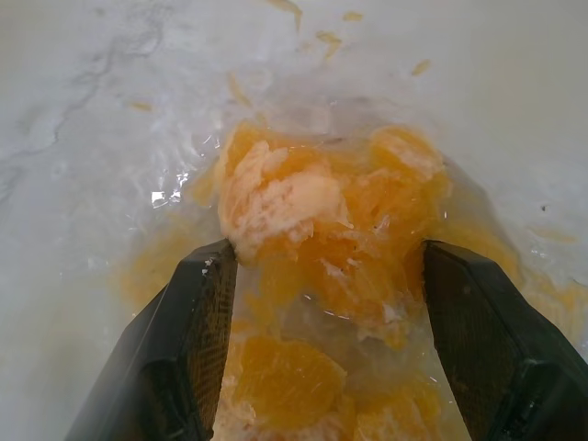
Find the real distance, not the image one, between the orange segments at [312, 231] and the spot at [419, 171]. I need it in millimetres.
32 mm.
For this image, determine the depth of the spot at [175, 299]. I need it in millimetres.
68 mm.
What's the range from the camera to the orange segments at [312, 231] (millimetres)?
84 mm.
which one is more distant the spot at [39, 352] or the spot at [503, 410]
The spot at [39, 352].
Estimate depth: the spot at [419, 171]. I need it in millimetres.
92 mm.
